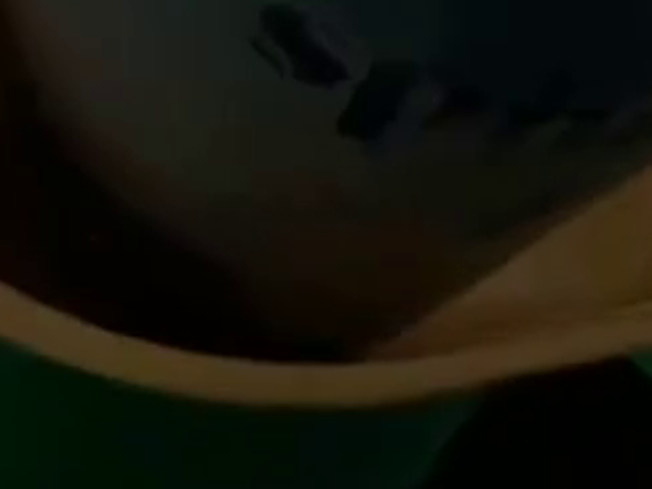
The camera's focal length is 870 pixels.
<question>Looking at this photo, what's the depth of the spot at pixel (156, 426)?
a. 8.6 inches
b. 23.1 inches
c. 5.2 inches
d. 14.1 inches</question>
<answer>c</answer>
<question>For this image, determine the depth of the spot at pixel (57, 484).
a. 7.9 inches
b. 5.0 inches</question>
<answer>b</answer>
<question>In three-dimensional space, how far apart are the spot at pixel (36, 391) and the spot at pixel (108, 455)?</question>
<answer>0.5 inches</answer>
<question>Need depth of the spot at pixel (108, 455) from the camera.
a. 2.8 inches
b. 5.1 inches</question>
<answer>b</answer>
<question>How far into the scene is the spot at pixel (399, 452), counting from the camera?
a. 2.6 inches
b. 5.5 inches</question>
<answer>b</answer>
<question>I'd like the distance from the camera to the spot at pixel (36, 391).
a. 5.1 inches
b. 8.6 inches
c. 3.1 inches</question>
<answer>a</answer>
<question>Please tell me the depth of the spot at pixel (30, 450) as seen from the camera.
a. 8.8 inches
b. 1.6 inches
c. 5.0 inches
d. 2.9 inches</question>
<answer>c</answer>
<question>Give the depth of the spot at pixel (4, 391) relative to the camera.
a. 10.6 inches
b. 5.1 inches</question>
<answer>b</answer>
